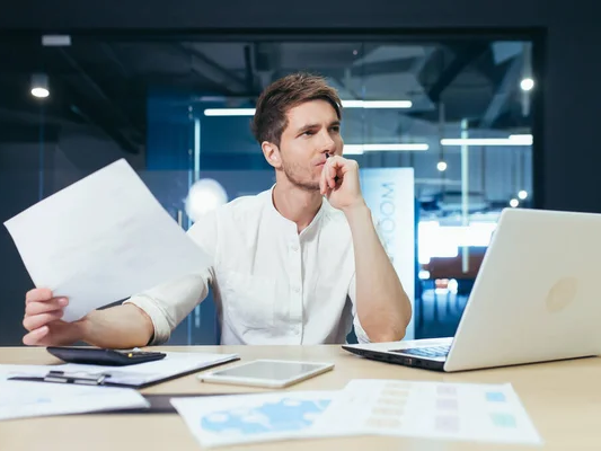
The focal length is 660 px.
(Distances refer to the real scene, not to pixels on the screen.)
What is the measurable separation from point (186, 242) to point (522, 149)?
10.3ft

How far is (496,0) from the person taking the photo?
12.1 ft

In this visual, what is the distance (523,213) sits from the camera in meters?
0.92

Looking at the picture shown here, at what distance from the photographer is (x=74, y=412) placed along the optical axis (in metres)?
0.78

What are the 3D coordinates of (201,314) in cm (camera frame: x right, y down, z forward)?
(-59, 53, 394)

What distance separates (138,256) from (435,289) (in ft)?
9.64

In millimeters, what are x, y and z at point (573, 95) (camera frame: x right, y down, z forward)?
(1516, -724, 3663)

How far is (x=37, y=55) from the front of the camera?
3835 mm

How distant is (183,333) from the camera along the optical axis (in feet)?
13.0

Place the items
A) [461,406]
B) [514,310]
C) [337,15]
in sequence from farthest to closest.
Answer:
1. [337,15]
2. [514,310]
3. [461,406]

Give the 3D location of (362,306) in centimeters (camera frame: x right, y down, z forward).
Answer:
(16, 20, 166)

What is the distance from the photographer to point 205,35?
376 cm

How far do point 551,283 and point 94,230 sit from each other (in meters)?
0.73

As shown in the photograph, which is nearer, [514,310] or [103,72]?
[514,310]

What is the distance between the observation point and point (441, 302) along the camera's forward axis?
12.5 feet

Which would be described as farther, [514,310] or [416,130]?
[416,130]

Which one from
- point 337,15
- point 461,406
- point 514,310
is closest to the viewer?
point 461,406

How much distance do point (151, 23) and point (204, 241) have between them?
7.16 feet

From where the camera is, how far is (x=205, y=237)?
6.39ft

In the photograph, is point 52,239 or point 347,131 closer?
point 52,239

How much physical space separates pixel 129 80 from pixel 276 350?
2.91 m

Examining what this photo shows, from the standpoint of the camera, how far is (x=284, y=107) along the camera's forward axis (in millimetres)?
2081

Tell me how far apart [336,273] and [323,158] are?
1.19 feet
